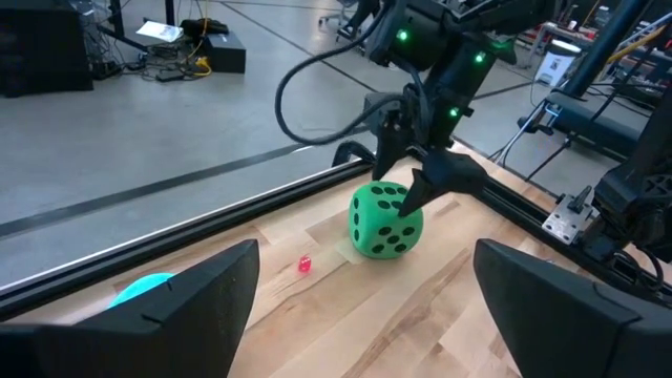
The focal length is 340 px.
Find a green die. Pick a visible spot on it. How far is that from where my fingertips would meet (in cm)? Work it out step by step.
Where the fingertips would meet: pixel (370, 251), depth ≈ 11.0 cm
Green die: pixel (383, 232), depth ≈ 43.2 cm
Forward = object depth − fingertip depth = 43.2 − 11.0 = 32.2 cm
Right of the fingertips ≈ 4.6 cm
Down from the fingertips ≈ 3.2 cm
Total distance = √(forward² + right² + down²) = √(32.2² + 4.6² + 3.2²) = 32.7 cm
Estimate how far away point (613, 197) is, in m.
0.494
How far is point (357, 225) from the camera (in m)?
0.463
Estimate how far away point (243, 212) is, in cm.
45.9
